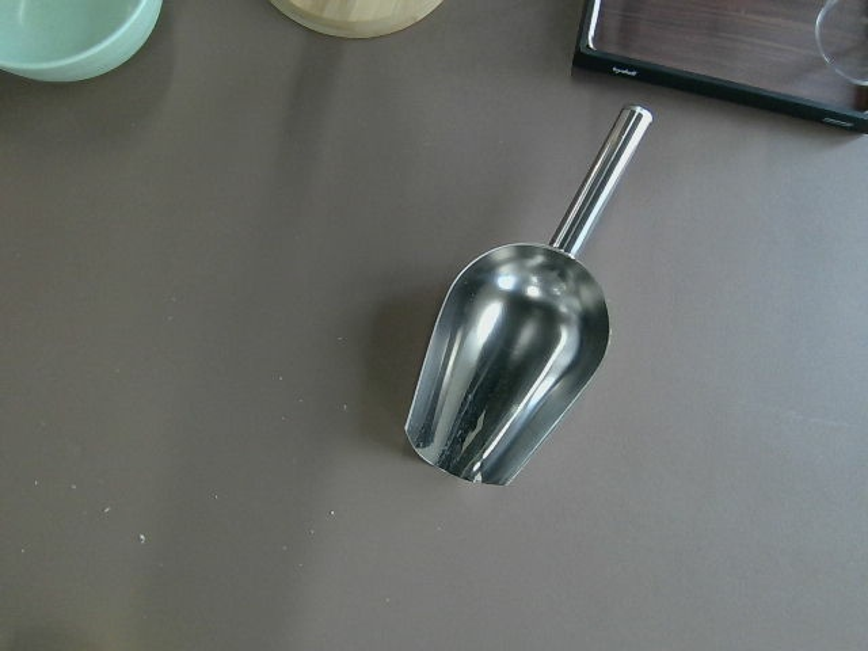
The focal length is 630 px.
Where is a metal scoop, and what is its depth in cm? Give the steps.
Position in the image: (520, 338)
Edges: (488, 253), (608, 334)
Apparent size = sqrt((608 - 488)**2 + (334 - 253)**2) = 145 px
Actual size ~ 8.3 cm
Depth = focal length * actual size / apparent size = 630 * 8.3 / 145 = 36.1 cm
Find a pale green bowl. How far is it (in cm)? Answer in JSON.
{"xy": [52, 40], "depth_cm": 39.0}
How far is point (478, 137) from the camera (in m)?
0.410
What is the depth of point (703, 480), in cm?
39.4
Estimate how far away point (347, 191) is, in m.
0.402
